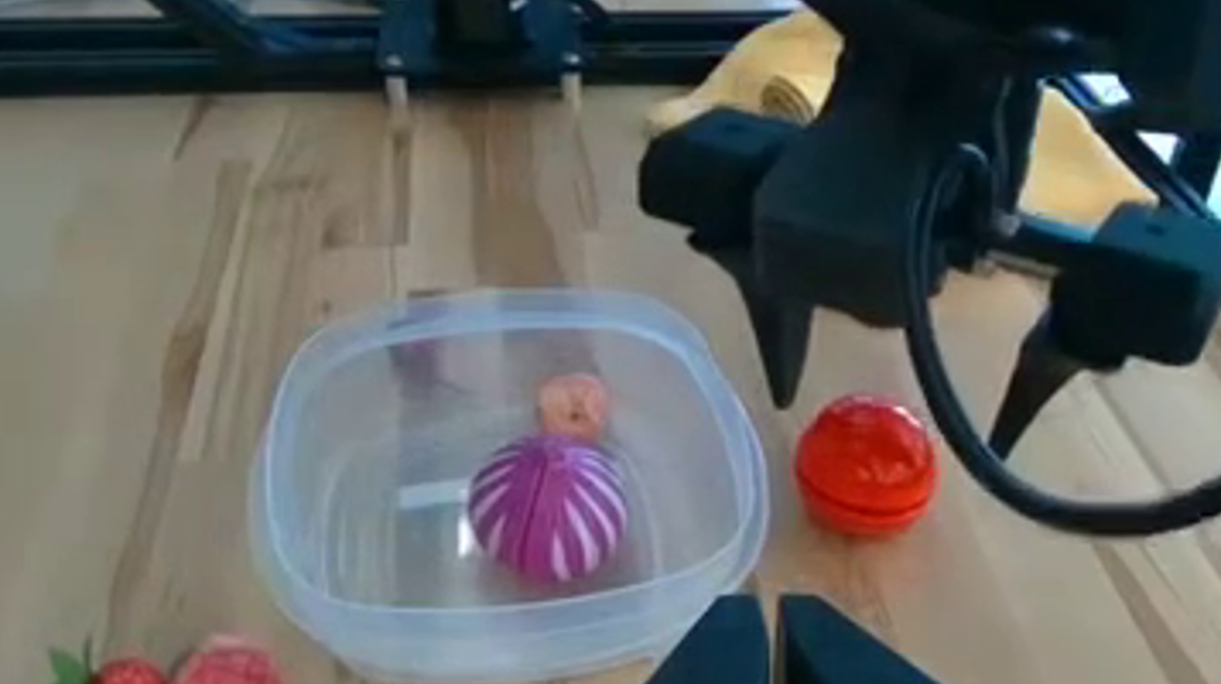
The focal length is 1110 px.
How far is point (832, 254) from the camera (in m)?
0.287
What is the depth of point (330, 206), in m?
0.593
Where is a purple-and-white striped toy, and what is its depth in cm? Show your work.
Location: (552, 514)
Edges: (470, 509), (624, 509)
Size in the image = 624 - 470 = 154 px
True size: about 5.5 cm
Distance = focal length * true size / size in the image = 1110 * 5.5 / 154 = 39.6 cm
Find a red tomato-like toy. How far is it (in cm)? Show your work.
Location: (863, 446)
Edges: (795, 465), (935, 465)
Size in the image = 935 - 795 = 140 px
True size: about 5.3 cm
Distance = focal length * true size / size in the image = 1110 * 5.3 / 140 = 42.0 cm
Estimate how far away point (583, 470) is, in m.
0.405
